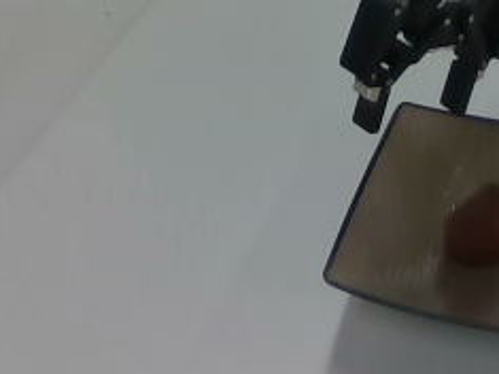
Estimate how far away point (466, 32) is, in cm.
90.7
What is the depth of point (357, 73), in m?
0.86
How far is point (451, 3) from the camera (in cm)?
88.2
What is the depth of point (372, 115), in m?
0.89
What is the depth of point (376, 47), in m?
0.85
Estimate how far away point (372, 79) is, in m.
0.86
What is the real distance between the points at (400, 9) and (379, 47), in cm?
2.9
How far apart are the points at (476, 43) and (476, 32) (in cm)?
1.0
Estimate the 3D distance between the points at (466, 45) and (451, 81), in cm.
4.3
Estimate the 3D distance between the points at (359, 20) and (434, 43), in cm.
5.8
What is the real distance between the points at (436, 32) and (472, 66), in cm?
8.0
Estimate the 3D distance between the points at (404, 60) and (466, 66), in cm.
9.0
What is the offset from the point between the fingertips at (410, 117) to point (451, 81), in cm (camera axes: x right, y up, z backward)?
3.1, 2.5, -2.5
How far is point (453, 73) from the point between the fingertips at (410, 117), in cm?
5.1
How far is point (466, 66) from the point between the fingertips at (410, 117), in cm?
5.7
